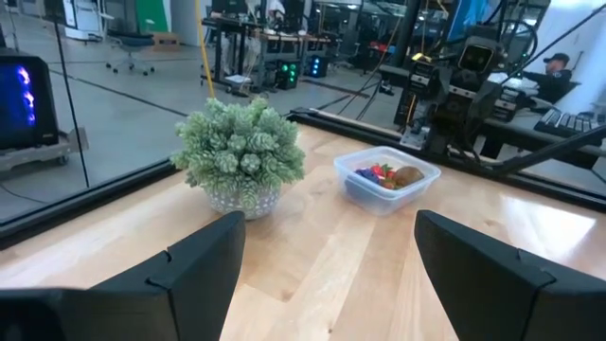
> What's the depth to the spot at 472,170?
68.0 centimeters
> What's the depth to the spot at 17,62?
170.9 centimeters
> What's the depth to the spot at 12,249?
28.8 centimeters
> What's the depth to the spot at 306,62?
448.7 centimeters
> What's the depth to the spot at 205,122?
33.1 centimeters
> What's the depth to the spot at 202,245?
7.7 centimeters
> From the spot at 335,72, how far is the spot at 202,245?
490.8 centimeters
